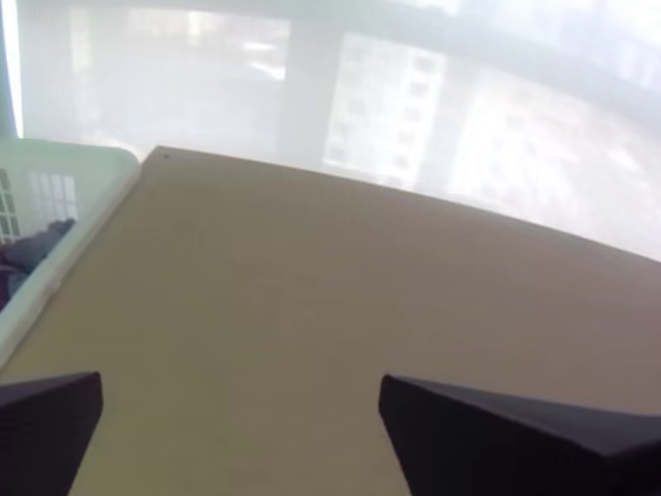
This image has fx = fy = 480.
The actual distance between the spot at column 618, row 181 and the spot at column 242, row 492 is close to thirty-two inches.
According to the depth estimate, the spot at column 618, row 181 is thirty inches from the camera.
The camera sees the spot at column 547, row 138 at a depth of twenty-nine inches.
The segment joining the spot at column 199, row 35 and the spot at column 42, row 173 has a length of thirteen inches.
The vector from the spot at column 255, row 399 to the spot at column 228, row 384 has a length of one inch.
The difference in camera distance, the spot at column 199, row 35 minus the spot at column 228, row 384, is fourteen inches.
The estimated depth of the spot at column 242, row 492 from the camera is ten inches.
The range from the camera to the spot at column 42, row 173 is twenty-one inches.
